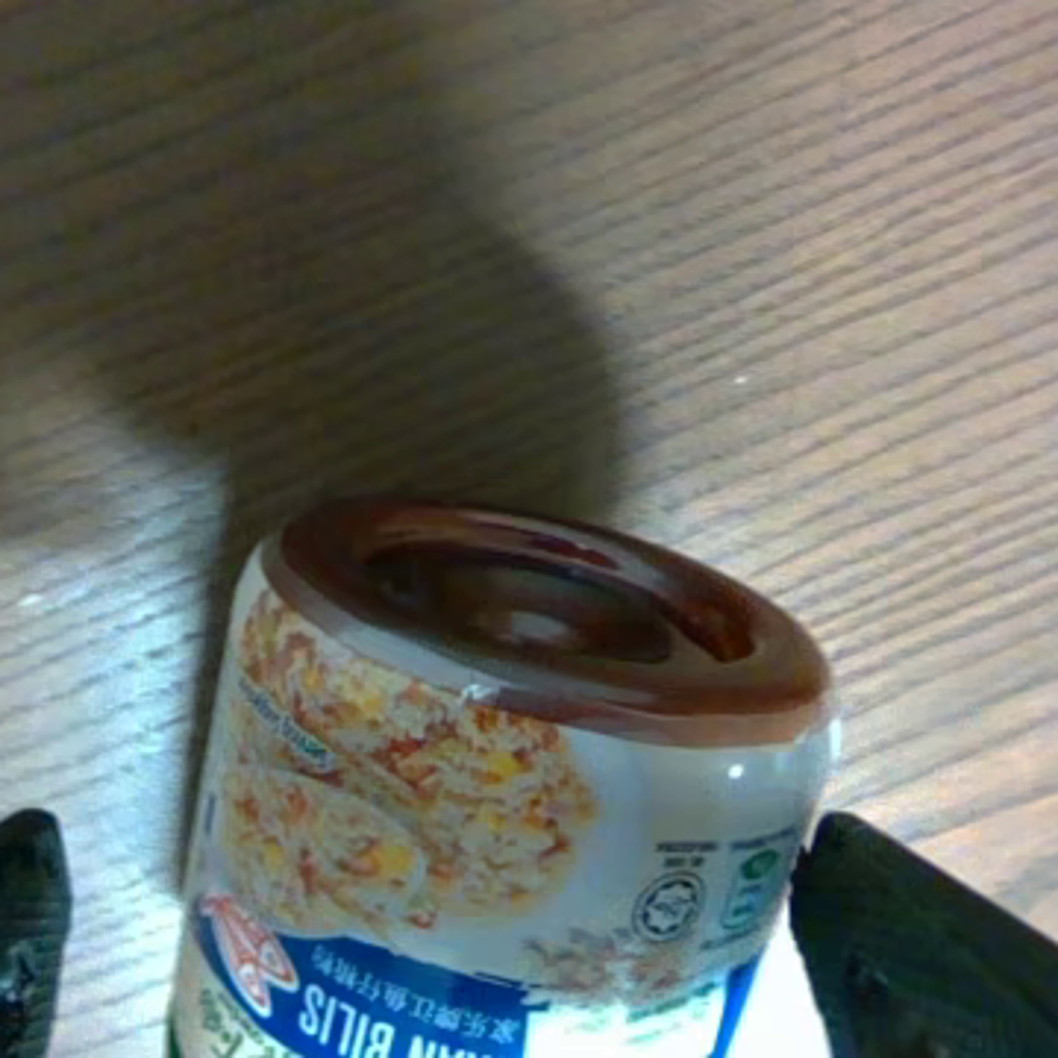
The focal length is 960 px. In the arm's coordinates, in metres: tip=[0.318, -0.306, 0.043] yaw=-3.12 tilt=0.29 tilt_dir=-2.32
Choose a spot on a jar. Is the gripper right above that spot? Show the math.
Jar: pixel (518, 762)
Spot straight below the gripper: (415, 868)
Error right in the image ≈ 0.005 m
Error up in the image ≈ 0.019 m
Image right, in the arm's axes = (cos(yaw), sin(yaw)) = (cos(-3.12), sin(-3.12)) = (-1.000, -0.022)
Image up, in the arm's axes = (-sin(yaw), cos(yaw)) = (0.022, -1.000)
Move = error right * image right + error up * image up = 0.005 * (-1.000, -0.022) + 0.019 * (0.022, -1.000) = (-0.005, -0.019) m
Goal = tip + move = (0.318, -0.306) + (-0.005, -0.019) = (0.313, -0.325) m
Distance to move = sqrt((-0.005)^2 + (-0.019)^2) = 0.01965 m
Lined up (within 0.02 m)? 0.01965 < 0.02, so yes
